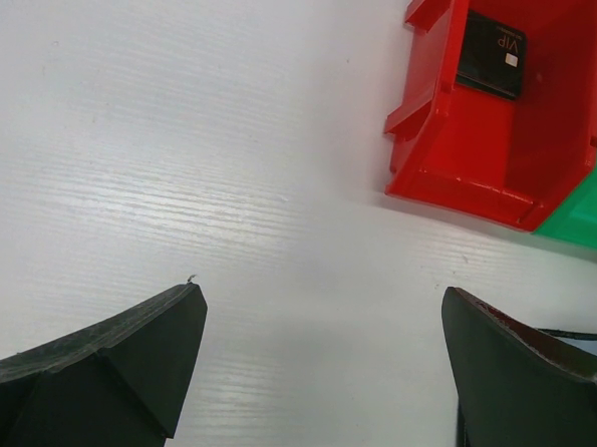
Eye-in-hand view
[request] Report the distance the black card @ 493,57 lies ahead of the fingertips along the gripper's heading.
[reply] 9.9 inches
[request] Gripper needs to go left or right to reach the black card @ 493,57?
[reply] right
